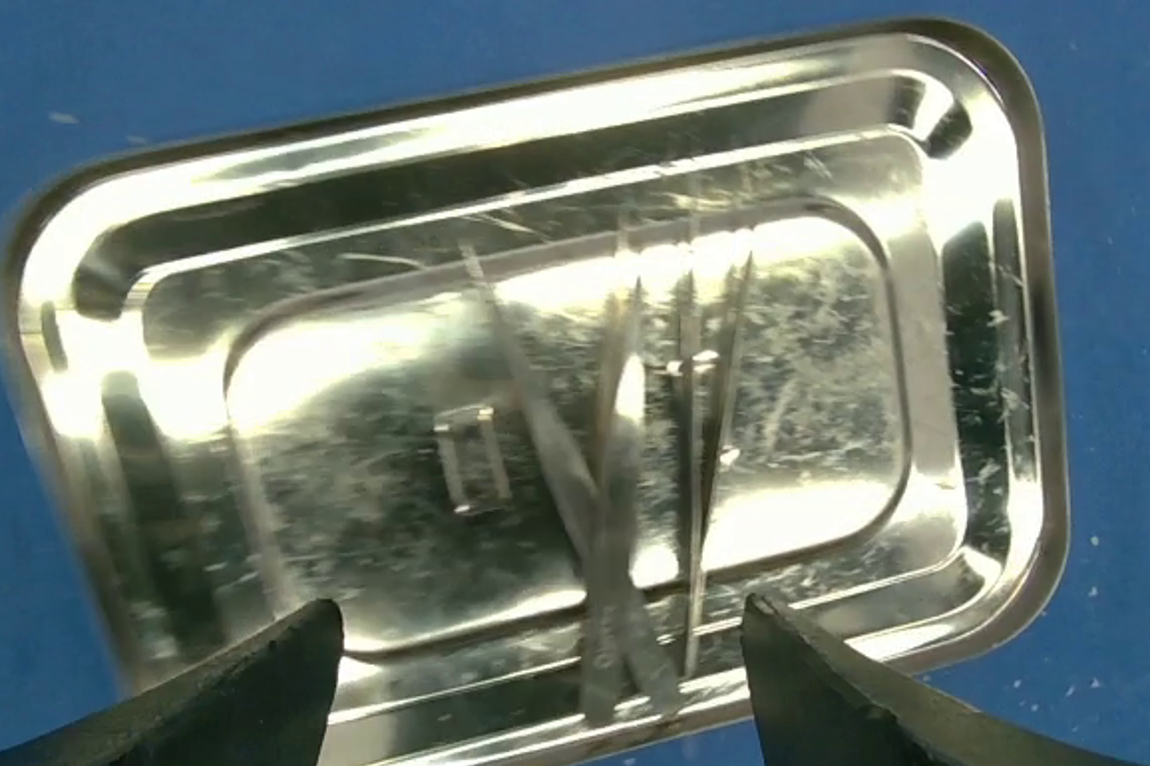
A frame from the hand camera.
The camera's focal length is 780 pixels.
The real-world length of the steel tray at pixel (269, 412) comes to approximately 252 millimeters.
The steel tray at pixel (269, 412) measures 169 millimeters across.
